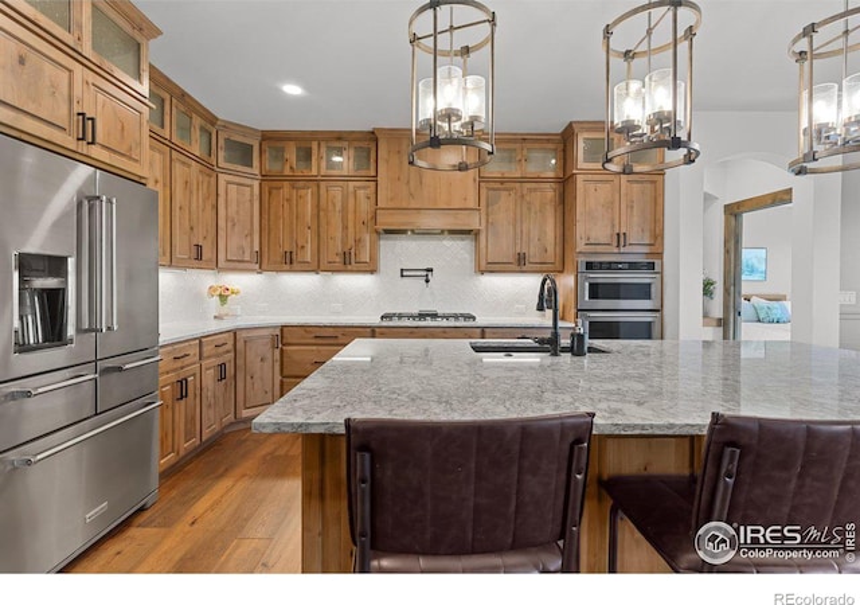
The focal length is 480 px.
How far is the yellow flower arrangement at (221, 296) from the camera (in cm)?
438.3
